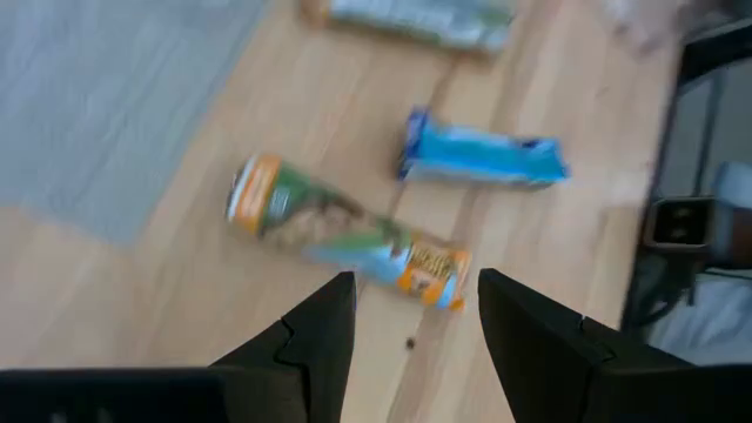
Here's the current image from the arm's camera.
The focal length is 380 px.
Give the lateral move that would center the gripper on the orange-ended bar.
26 mm to the left

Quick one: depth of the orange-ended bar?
200 mm

